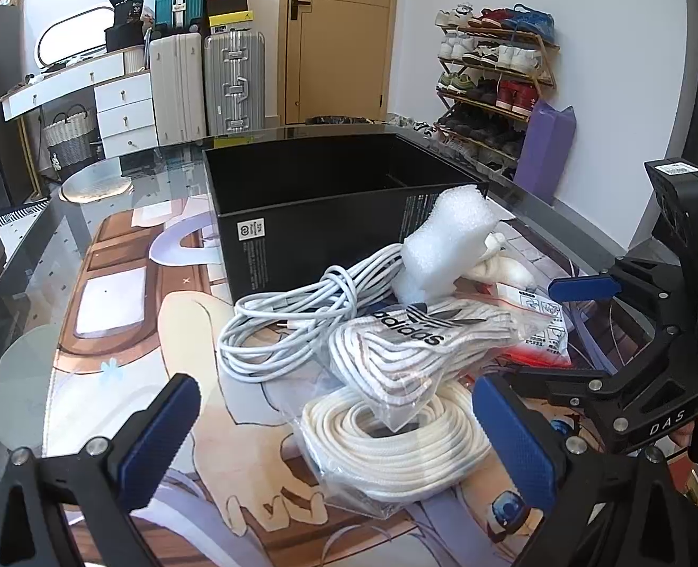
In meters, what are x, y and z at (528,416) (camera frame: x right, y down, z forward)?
(0.051, 0.038, 0.076)

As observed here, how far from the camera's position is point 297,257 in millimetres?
163

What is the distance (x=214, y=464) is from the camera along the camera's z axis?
11.5 centimetres

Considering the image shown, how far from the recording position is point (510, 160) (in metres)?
1.346

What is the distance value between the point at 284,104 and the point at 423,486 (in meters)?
2.462

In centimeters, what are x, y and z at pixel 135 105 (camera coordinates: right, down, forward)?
(-114.6, -96.4, 127.9)

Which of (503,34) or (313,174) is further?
(503,34)

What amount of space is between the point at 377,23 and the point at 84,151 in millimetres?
2207

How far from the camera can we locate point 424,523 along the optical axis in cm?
10.3

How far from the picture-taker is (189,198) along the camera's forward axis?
0.981ft

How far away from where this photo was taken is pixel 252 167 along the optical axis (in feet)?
0.750

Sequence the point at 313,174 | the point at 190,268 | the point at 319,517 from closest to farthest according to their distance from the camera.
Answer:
1. the point at 319,517
2. the point at 190,268
3. the point at 313,174

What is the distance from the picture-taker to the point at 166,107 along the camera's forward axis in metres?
1.369

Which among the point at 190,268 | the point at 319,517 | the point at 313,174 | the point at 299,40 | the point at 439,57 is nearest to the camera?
the point at 319,517

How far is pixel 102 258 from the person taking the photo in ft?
0.702

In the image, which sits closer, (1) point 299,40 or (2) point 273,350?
(2) point 273,350

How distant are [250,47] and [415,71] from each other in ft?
4.029

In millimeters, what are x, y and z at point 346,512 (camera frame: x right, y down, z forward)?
(0, 91, 107)

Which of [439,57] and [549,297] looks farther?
[439,57]

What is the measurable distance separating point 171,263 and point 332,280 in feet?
0.438

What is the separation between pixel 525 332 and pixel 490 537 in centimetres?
11.0

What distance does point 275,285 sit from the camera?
0.553 ft
